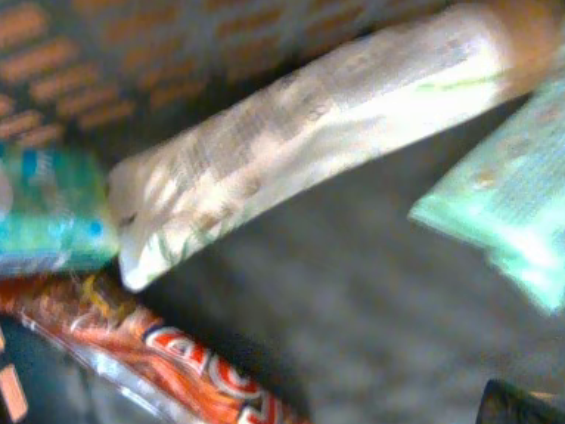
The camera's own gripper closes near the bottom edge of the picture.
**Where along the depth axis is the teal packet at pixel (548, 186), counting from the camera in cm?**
21.3

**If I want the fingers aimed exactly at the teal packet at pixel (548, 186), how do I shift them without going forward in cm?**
right 13.6; up 0.0

